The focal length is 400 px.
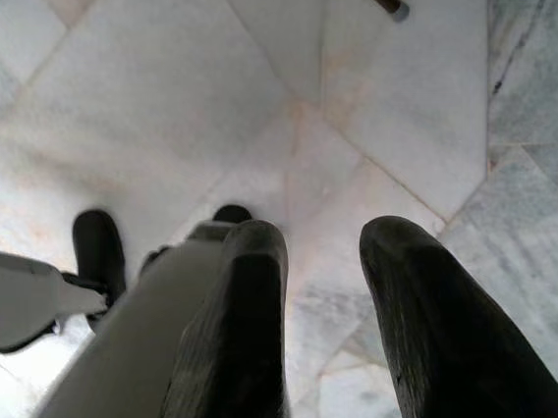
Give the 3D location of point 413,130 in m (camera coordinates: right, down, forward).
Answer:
(0.206, -0.120, 0.621)

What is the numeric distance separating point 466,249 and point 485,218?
0.058 meters

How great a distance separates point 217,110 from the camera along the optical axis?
23.92 inches

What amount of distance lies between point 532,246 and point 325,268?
33.3cm

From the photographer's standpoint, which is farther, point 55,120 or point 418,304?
point 55,120

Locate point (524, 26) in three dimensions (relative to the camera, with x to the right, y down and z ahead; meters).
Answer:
(0.368, -0.274, 0.612)

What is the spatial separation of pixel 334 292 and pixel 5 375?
1.806ft

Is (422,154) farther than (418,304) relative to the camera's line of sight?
Yes

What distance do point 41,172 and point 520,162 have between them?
0.744 meters

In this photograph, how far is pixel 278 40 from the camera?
603 mm

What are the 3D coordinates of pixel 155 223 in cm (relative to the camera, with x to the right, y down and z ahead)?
(-19.2, 2.2, 61.4)

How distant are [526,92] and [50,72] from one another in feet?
2.384

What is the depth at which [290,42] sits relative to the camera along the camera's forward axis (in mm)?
604

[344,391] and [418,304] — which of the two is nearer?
[418,304]

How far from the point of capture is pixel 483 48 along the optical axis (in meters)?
0.614

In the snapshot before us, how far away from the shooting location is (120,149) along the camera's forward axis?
60.6 centimetres

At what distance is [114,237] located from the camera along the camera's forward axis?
59.7cm

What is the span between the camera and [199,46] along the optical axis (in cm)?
60.0

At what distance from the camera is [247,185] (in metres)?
0.616

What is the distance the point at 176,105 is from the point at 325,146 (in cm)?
23.7

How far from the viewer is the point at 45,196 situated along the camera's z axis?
607mm
